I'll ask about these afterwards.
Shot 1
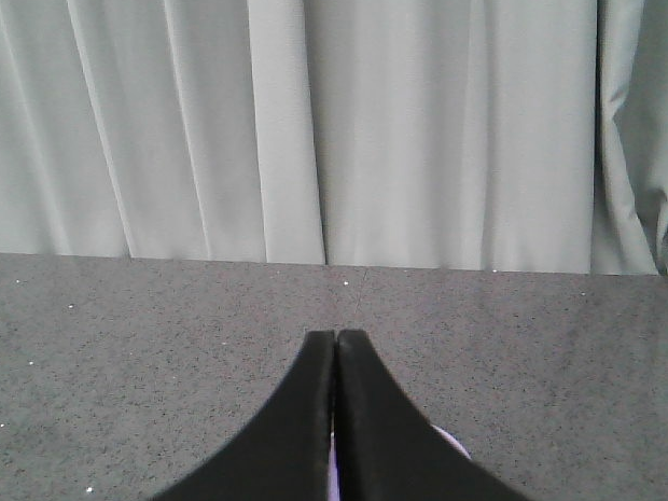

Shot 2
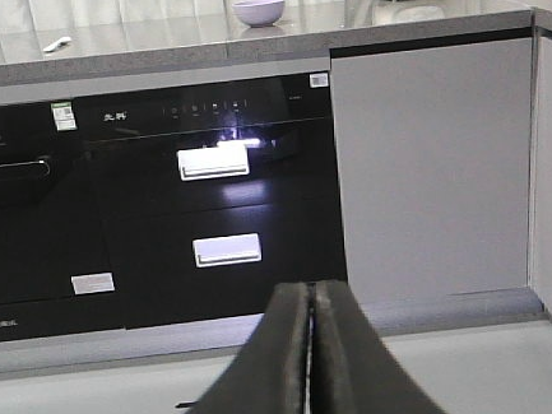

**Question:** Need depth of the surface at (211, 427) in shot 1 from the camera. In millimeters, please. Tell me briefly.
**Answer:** That's 548 mm.

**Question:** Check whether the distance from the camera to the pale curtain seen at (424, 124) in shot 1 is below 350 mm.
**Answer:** no

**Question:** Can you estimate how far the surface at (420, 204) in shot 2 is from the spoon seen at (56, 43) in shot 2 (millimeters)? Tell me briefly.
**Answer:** It's about 969 mm.

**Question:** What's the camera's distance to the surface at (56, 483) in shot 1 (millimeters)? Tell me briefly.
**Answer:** It's roughly 499 mm from the lens.

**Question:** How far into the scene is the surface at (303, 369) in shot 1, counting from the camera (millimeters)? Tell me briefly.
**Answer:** Roughly 97 mm.

